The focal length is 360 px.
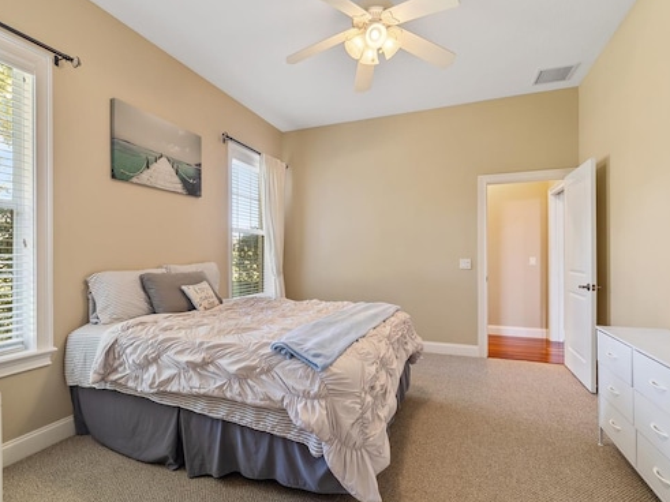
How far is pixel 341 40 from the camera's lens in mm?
2434

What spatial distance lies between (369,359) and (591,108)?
3.43 meters

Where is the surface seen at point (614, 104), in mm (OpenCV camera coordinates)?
(2281, -1194, 2982)

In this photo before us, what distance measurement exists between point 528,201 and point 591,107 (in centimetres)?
183

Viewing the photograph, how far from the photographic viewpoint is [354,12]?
2.25 meters

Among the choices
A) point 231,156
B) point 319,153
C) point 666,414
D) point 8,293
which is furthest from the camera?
point 319,153

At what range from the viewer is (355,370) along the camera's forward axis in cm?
162

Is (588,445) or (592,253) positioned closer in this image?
(588,445)

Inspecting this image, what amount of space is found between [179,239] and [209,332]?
1.51 m

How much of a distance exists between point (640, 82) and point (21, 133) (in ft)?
13.3

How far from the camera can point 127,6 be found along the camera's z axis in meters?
2.55

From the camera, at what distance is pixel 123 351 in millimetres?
2013

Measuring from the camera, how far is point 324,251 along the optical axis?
4.88 metres

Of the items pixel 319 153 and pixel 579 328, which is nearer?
pixel 579 328

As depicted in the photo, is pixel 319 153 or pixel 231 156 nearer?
pixel 231 156

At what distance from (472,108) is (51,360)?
15.0ft

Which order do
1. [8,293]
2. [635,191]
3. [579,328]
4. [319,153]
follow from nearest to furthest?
1. [8,293]
2. [635,191]
3. [579,328]
4. [319,153]

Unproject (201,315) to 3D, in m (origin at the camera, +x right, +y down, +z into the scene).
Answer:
(-0.96, 0.47, 2.54)

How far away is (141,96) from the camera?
9.43 ft

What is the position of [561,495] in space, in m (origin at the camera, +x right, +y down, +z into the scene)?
(1.10, 1.19, 1.74)

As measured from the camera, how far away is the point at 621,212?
2889 mm

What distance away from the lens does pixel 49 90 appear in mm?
2207

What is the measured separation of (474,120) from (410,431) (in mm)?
3467
